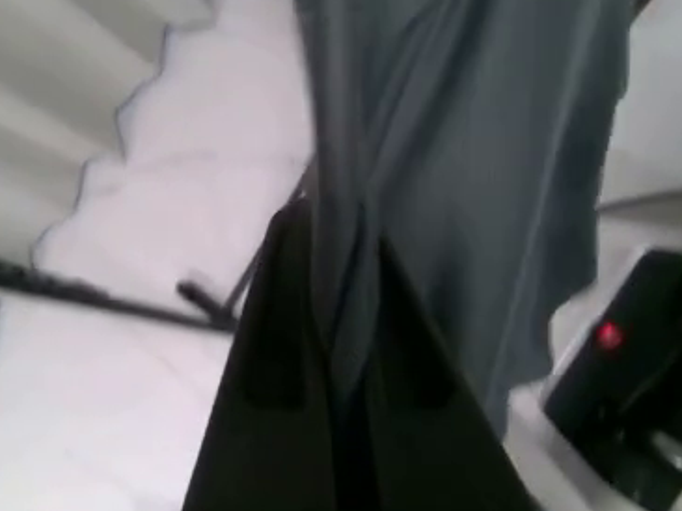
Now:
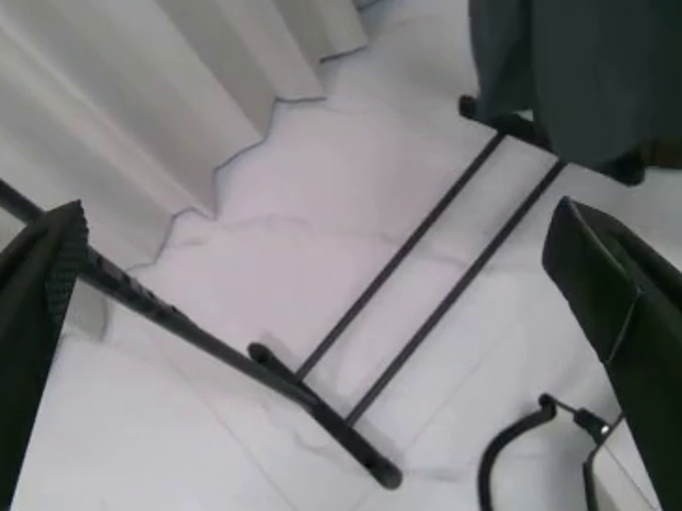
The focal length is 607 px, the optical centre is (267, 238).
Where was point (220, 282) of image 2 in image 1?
[140, 226]
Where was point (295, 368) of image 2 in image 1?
[223, 299]
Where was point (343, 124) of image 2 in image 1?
[236, 47]
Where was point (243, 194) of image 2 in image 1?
[148, 134]
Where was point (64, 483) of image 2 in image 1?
[27, 440]
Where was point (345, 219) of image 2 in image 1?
[250, 146]
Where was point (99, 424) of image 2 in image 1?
[49, 380]
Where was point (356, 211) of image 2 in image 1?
[260, 137]
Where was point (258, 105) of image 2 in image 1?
[146, 39]
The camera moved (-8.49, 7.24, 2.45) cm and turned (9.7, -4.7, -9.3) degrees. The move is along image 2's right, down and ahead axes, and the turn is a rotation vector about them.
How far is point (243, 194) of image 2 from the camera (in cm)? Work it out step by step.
Match in image 1: (148, 134)
Lens distortion: small
Corrected for the turn = (148, 134) rotated by (-9.7, 4.7, 9.3) degrees = (210, 225)
Parallax in x = 210 − 243 = -33 px
Pixels from centre = 210 − 267 = -57 px
Depth = (focal length × move right − pixels from centre × move ahead) / parallax = (607 × (-8.49) − (-57) × 2.45) / (-33) = (-5153.43 − (-139.65)) / (-33) = -5013.78 / (-33) = 151.9 cm
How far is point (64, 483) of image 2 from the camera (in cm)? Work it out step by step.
Match in image 1: (27, 440)
Lens distortion: small
Corrected for the turn = (27, 440) rotated by (-9.7, 4.7, 9.3) degrees = (30, 513)
Parallax in x = 30 − 64 = -34 px
Pixels from centre = 30 − 267 = -237 px
Depth = (focal length × move right − pixels from centre × move ahead) / parallax = (607 × (-8.49) − (-237) × 2.45) / (-34) = (-5153.43 − (-580.65)) / (-34) = -4572.78 / (-34) = 134.5 cm
